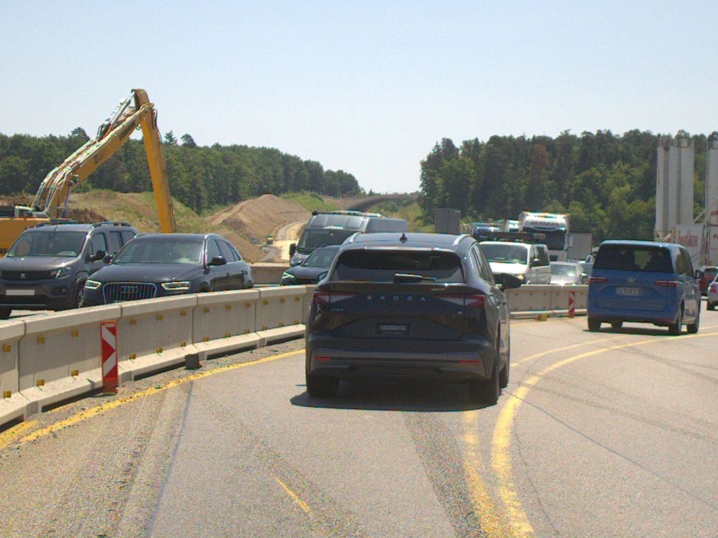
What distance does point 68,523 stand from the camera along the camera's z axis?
11.0m

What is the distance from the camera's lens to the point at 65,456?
47.3 ft

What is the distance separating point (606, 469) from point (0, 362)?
443cm

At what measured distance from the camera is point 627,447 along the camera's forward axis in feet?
53.4

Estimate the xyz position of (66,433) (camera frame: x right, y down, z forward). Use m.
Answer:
(-2.21, 1.24, 15.93)

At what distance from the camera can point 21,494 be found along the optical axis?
1225 centimetres

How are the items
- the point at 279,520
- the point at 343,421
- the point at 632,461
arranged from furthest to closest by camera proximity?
the point at 343,421
the point at 632,461
the point at 279,520

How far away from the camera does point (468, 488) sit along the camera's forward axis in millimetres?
13255

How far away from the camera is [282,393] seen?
20.7 metres

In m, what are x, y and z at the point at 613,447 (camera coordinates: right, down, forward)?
(1.98, 1.38, 16.47)

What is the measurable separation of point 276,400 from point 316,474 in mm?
6185

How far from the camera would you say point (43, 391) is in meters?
17.5

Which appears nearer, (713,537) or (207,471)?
(713,537)

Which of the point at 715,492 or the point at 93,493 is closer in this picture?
the point at 93,493

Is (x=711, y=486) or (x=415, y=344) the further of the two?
(x=415, y=344)

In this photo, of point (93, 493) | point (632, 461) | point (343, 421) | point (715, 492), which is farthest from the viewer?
point (343, 421)

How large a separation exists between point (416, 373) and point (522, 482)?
5.34 m

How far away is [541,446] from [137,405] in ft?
14.0

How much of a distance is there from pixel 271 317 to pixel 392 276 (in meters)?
10.5

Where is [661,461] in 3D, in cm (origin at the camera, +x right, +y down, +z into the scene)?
(218, 139, 1529)

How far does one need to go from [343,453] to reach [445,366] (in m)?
3.79

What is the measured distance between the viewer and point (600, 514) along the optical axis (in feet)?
39.3

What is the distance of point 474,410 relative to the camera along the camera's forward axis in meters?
19.3
